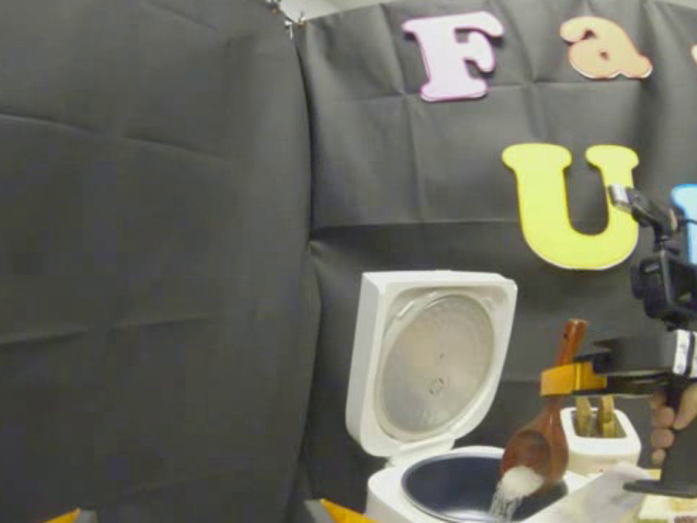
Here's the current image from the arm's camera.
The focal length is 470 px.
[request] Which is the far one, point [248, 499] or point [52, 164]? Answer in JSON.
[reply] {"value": "point [248, 499]"}
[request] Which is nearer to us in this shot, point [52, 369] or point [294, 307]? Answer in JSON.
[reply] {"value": "point [52, 369]"}
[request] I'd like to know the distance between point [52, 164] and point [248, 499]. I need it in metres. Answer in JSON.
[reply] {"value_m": 0.973}
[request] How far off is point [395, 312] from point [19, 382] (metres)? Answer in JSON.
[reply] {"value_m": 0.571}
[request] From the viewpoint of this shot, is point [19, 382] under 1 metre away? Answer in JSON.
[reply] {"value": true}
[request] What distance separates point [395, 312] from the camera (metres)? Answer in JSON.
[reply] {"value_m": 0.510}
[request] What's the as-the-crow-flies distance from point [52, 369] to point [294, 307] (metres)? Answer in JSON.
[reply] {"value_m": 0.650}
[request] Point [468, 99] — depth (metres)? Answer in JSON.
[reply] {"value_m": 1.115}
